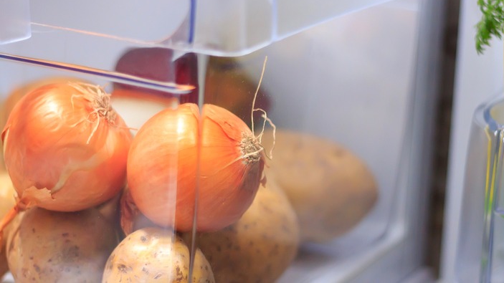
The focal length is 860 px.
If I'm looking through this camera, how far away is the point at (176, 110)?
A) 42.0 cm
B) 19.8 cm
A)
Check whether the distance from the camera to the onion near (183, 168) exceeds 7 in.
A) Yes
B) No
A)
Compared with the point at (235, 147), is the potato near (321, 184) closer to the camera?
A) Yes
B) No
B)
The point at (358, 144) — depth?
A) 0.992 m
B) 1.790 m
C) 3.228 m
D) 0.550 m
D)
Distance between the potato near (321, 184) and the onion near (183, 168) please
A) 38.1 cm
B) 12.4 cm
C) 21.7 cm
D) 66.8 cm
B)
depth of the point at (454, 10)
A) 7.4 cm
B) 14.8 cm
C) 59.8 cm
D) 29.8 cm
C)
